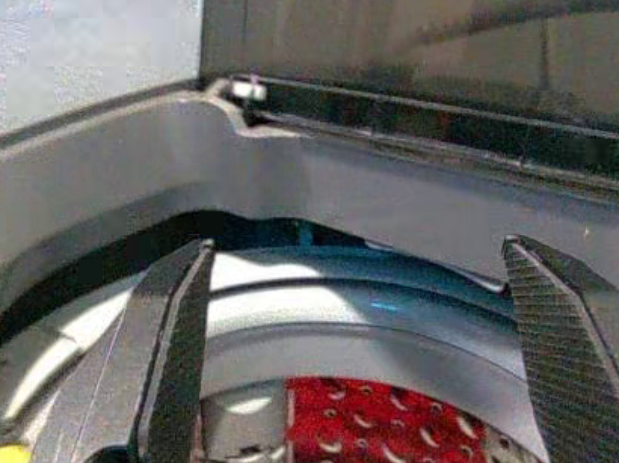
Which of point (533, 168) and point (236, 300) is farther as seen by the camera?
point (236, 300)

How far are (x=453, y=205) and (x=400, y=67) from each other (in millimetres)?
100

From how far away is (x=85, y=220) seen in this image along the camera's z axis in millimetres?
402

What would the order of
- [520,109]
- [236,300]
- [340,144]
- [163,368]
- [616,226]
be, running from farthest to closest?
[236,300] → [340,144] → [520,109] → [616,226] → [163,368]

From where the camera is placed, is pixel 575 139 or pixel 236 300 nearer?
pixel 575 139

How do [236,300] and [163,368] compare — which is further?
[236,300]

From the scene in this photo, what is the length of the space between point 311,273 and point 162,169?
14.4 cm

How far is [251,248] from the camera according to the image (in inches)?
20.05

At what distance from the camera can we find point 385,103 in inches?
15.52

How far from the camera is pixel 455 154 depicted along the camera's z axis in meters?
0.375

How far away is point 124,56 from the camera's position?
1.950 ft

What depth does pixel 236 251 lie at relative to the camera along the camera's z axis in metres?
0.504

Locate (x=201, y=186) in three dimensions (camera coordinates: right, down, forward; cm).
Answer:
(-8.2, -3.5, 45.8)

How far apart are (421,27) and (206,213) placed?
217 mm

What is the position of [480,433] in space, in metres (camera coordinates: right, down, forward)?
(0.139, 0.163, 0.512)

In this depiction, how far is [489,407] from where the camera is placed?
18.81 inches

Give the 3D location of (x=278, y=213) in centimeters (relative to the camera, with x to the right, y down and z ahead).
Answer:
(-2.3, -1.5, 45.6)

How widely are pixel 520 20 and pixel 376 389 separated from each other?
0.336 meters

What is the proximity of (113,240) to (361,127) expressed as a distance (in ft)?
0.624

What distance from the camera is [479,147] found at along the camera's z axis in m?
0.368

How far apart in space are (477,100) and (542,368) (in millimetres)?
305

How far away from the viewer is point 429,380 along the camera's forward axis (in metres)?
0.501

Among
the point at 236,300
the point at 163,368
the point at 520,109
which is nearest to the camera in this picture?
the point at 163,368
